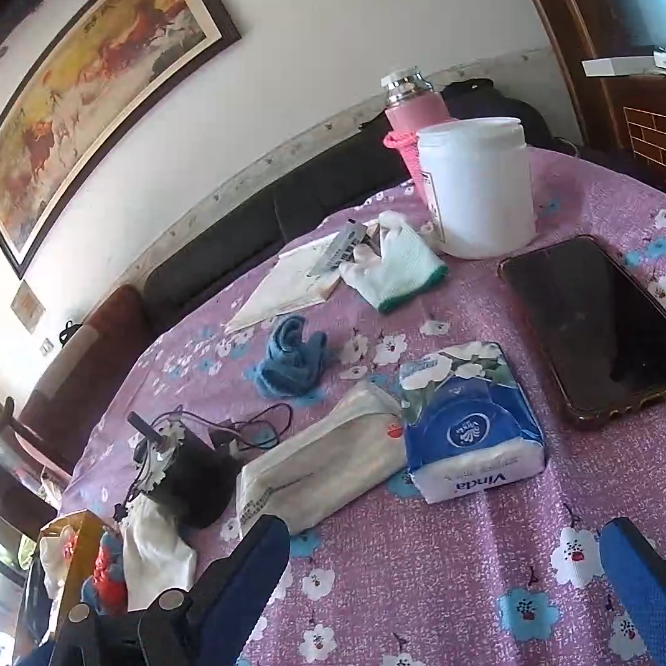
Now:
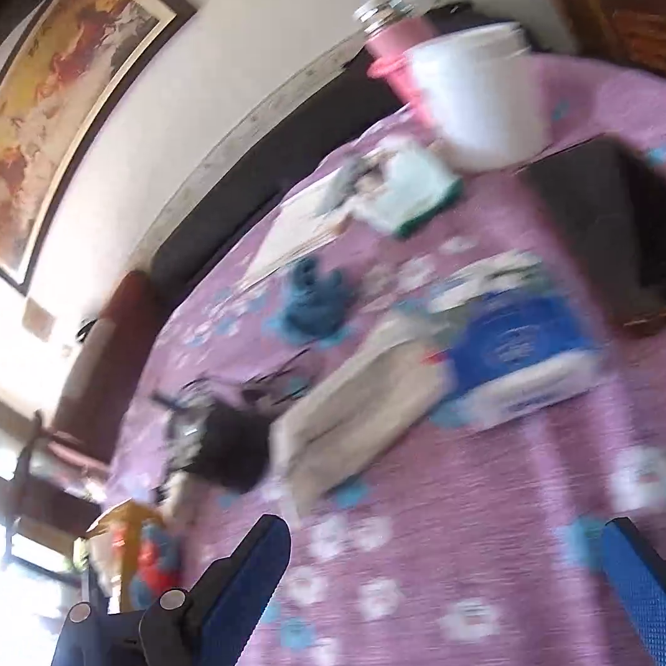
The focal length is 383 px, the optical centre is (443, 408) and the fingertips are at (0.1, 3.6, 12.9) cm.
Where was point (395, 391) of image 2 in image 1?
[356, 457]
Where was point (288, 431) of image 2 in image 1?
[252, 477]
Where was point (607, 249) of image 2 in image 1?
[568, 348]
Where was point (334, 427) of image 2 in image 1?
[296, 481]
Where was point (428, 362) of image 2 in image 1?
[390, 435]
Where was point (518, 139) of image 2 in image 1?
[505, 232]
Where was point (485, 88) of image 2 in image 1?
[481, 180]
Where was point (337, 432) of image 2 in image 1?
[298, 486]
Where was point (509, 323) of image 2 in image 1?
[468, 409]
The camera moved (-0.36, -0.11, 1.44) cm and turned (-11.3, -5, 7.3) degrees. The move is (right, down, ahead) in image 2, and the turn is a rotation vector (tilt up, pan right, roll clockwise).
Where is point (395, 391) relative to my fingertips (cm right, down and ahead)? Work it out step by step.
Same point in image 1: (356, 457)
Lens distortion: small
Without the rotation = (356, 457) rotated by (11.3, 5, -7.3) degrees = (393, 389)
Disparity in x = 393 - 395 = -2 px, too small to triangulate
Estimated depth: about 17.8 cm
Right of the camera = (x - centre x) * depth / focal length = (395 - 443) * 17.8 / 383 = -2.2 cm
Down from the camera = (y - centre y) * depth / focal length = (391 - 408) * 17.8 / 383 = -0.8 cm
From the fingertips = (right, down, depth) - fingertips = (-2.2, -0.8, 17.8) - (0.1, 3.6, 12.9) = (-2.3, -4.4, 4.9) cm
Between the fingers? no
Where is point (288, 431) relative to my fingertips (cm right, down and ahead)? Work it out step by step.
Same point in image 1: (252, 477)
Lens distortion: too large to triangulate
Estimated depth: about 16.7 cm
Right of the camera: about -7.2 cm
Down from the camera: about 1.1 cm
From the fingertips = (right, down, depth) - fingertips = (-7.2, 1.1, 16.7) - (0.1, 3.6, 12.9) = (-7.3, -2.5, 3.8) cm
Between the fingers? no
